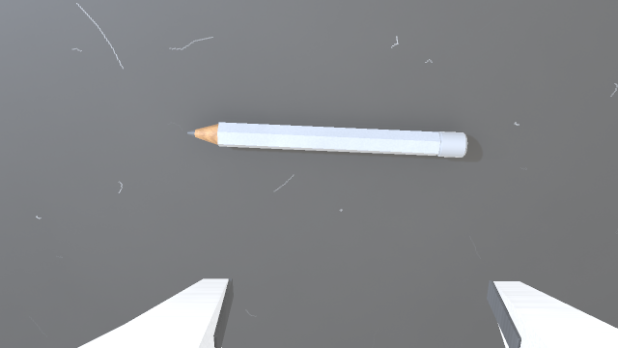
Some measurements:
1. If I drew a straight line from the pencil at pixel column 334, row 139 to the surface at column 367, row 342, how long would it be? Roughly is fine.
~11 centimeters
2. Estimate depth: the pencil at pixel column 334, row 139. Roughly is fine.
~23 centimeters
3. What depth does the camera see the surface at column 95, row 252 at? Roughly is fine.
~26 centimeters
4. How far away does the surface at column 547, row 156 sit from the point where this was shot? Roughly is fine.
~25 centimeters
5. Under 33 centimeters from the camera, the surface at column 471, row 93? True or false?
true
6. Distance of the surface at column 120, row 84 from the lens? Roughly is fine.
~23 centimeters
